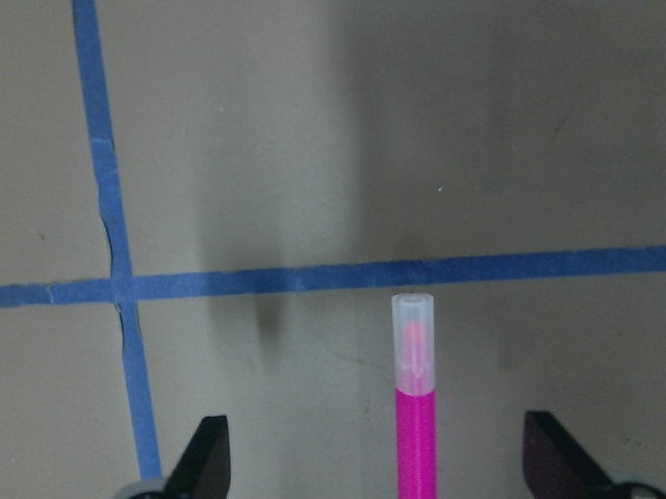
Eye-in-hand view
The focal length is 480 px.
How much more remote from the camera is the spot at (107,402) than the spot at (346,109) (inches)?
=> 1.1 inches
How far away does the spot at (333,353) sit from the point where this was shot (inches)?
=> 7.7 inches
Less than 3.1 inches from the camera: is that where the spot at (635,409) is? Write 1 for yes and 0 for no.
=> 0
Looking at this photo, what's the depth of the spot at (282,213) (inches)?
=> 7.4 inches
distance from camera to the spot at (111,403) (inches)?
=> 8.1 inches
I want to know how far the spot at (463,370) is from the camera. In inches, please.
=> 7.6 inches
